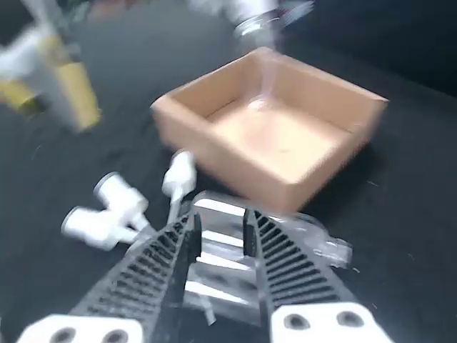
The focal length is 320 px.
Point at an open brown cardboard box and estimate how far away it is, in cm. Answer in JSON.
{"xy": [235, 157], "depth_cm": 26.3}
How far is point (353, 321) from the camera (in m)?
0.078
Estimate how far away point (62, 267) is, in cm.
24.5
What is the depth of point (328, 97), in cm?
34.0
